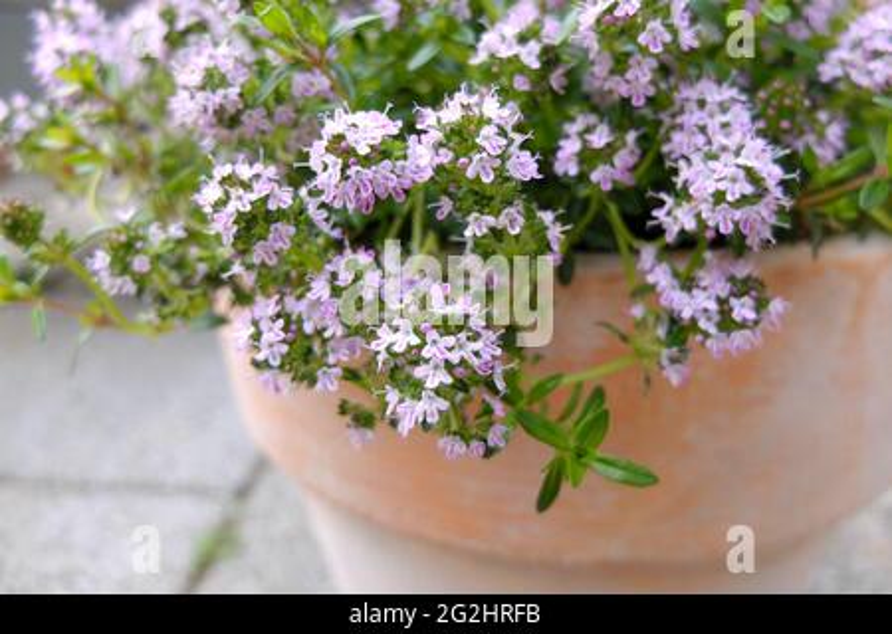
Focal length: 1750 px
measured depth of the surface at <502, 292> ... 294 millimeters.
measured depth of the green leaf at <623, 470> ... 291 millimeters.
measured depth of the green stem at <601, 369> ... 314 millimeters.
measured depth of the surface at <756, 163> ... 285 millimeters.
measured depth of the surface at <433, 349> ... 268 millimeters.
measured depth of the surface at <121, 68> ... 369 millimeters.
